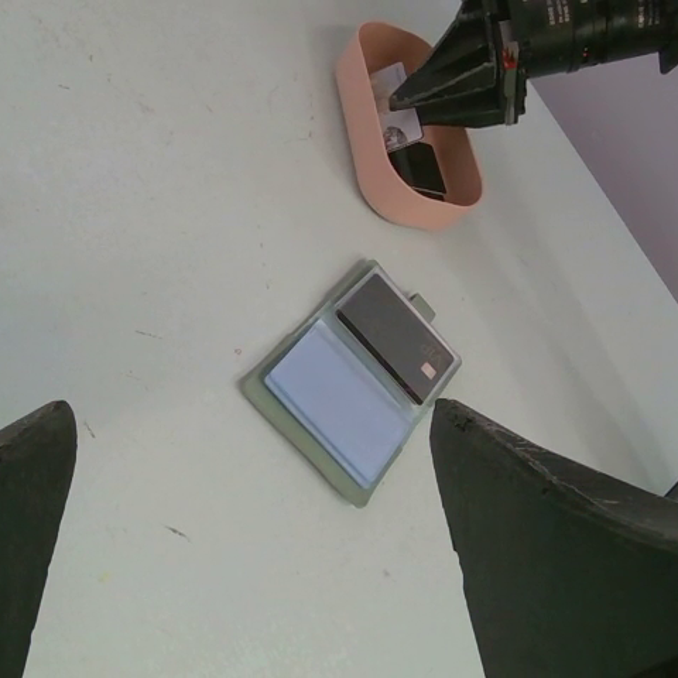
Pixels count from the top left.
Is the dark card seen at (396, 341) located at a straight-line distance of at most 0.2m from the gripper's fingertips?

no

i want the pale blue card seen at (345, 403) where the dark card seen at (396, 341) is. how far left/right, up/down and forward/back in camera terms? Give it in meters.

right 0.041m, up 0.040m, forward 0.035m

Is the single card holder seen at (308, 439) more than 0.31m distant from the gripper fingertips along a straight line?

no

